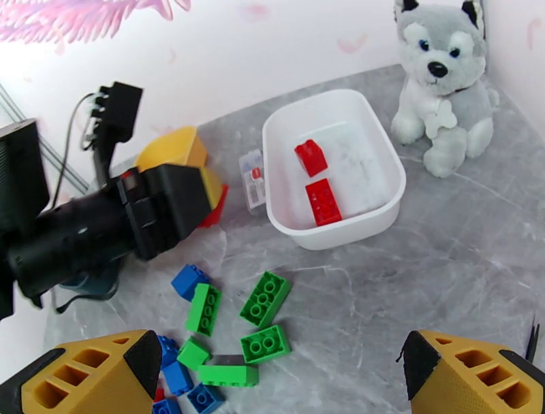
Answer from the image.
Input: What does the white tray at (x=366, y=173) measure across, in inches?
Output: 6.4 in or so.
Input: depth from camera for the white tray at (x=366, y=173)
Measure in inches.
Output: The camera is 15.2 in from the white tray at (x=366, y=173).
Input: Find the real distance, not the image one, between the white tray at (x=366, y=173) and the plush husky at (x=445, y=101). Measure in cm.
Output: Somewhere around 15.6 cm.
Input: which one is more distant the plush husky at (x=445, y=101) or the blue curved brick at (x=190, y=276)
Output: The blue curved brick is more distant.
